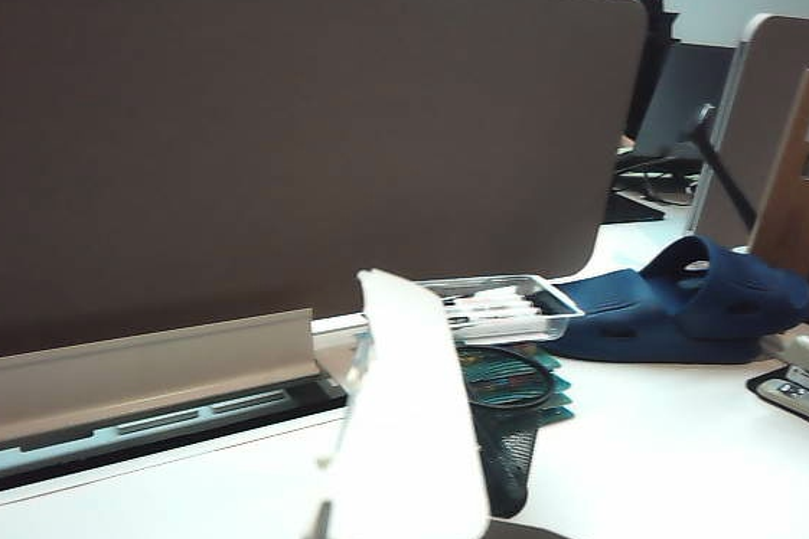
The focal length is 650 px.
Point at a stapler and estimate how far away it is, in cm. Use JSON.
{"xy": [805, 391], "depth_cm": 63.2}
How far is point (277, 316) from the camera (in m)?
0.623
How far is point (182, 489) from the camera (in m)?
0.477
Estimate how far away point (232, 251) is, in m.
0.607
